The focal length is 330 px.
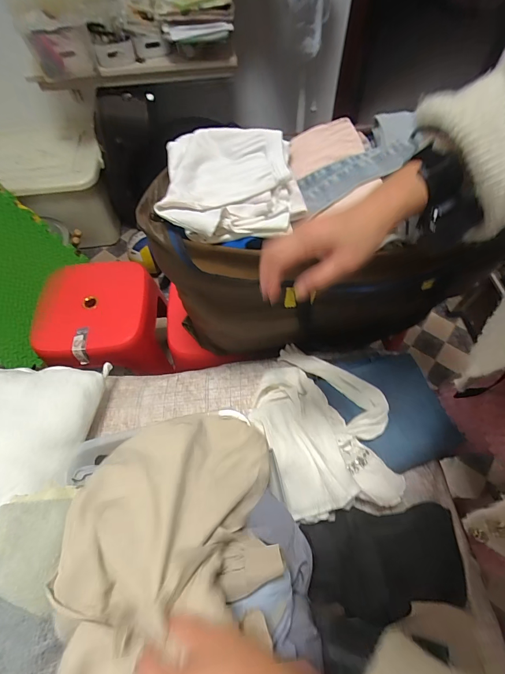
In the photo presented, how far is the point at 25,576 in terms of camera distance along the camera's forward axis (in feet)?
1.268

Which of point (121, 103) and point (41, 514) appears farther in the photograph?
point (121, 103)

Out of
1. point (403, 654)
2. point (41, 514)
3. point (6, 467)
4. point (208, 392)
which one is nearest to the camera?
point (403, 654)

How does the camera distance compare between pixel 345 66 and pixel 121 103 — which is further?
pixel 345 66

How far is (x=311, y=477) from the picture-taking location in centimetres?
60.6

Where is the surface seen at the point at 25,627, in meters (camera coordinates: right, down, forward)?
(-0.246, 0.314, 0.355)

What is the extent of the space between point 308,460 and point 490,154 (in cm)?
51.6

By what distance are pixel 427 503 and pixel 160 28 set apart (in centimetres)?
156.7

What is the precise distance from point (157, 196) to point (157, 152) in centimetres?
96.8

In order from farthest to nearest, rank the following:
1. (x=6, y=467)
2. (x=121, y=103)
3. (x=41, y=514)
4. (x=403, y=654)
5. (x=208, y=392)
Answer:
(x=121, y=103) → (x=208, y=392) → (x=6, y=467) → (x=41, y=514) → (x=403, y=654)

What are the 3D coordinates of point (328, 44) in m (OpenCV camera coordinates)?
(0.285, -1.094, 1.231)

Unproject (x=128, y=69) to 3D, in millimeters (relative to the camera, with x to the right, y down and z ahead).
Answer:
(-441, -951, 1169)

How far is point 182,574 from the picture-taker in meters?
0.335

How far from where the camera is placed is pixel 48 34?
102.2 cm

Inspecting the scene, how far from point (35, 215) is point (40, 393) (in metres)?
0.736

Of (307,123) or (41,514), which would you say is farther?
(307,123)

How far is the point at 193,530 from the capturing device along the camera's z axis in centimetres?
38.7

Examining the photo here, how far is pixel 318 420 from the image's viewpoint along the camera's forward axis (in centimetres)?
62.8

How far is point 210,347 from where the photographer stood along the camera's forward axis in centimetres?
82.1

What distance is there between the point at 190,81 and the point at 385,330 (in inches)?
46.30

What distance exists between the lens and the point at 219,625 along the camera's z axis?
0.999ft

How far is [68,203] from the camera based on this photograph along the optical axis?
1.312 meters

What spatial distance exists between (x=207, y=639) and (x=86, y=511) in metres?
0.214
